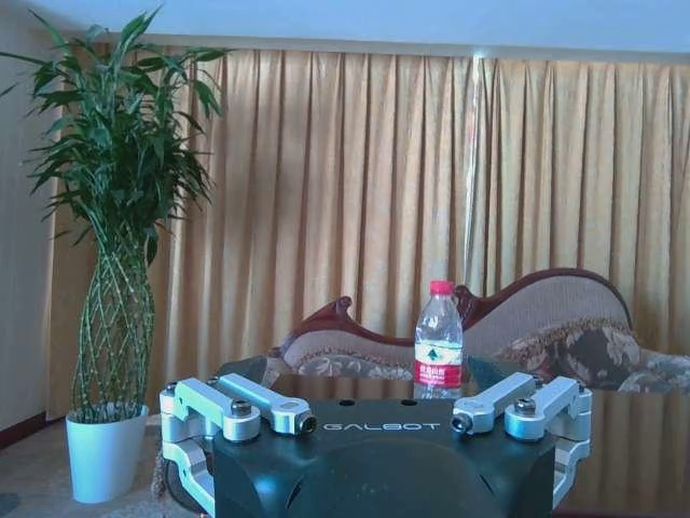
Is point column 453, row 242 less than 5 m away from where the picture was taken? Reply YES or NO.
YES.
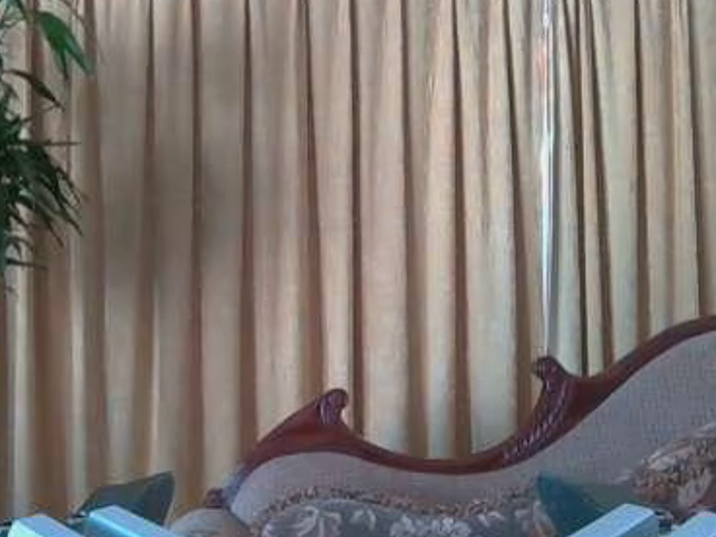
Is point column 588, row 308 less than 1 m away from where the picture was taken? Reply YES or NO.
NO.
